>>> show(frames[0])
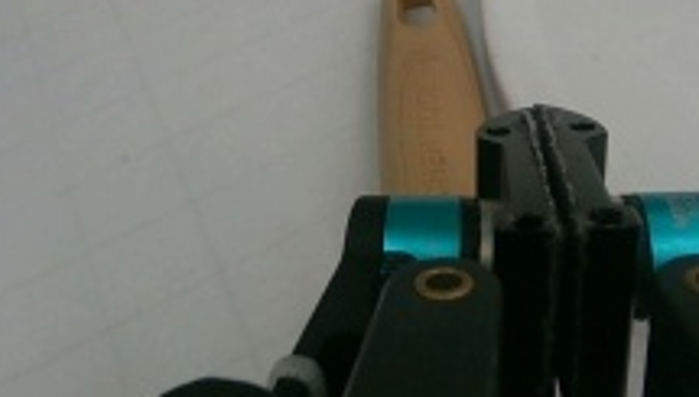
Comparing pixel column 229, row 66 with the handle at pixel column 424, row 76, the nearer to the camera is the handle at pixel column 424, row 76.
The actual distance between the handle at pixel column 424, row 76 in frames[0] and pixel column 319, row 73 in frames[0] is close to 3.5 cm.
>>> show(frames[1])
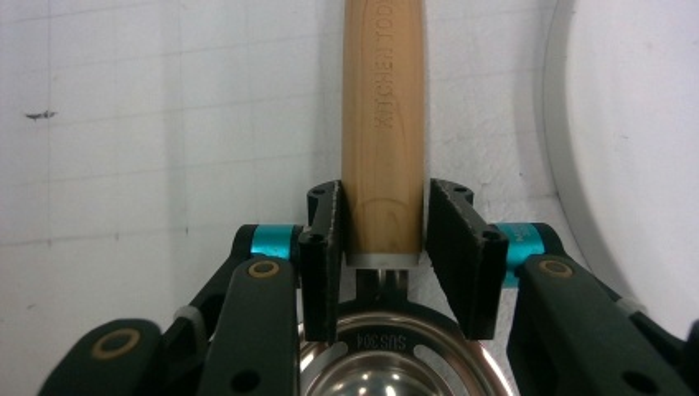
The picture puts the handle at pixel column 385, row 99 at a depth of 9.3 cm.
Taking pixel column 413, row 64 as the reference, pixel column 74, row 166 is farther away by 3.0 cm.
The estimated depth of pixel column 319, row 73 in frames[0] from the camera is 18.1 cm.
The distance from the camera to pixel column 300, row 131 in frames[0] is 17.4 cm.
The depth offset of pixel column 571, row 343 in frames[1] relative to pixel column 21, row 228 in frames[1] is -7.3 cm.
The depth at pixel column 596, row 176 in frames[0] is 8.1 cm.
